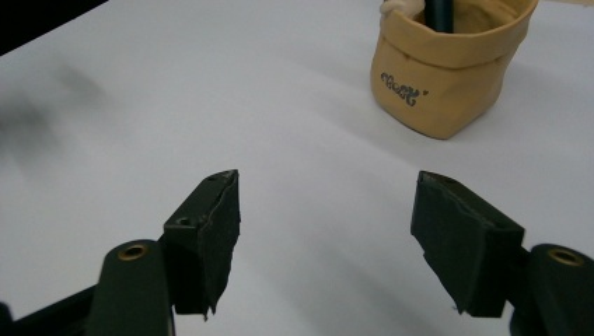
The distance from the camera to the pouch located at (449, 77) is 0.167 m.
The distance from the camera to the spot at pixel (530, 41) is 0.245 m.
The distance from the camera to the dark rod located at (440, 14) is 0.185 m.
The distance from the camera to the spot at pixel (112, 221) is 0.222 m.
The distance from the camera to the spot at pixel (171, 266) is 0.069 m.
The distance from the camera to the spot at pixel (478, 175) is 0.183 m.
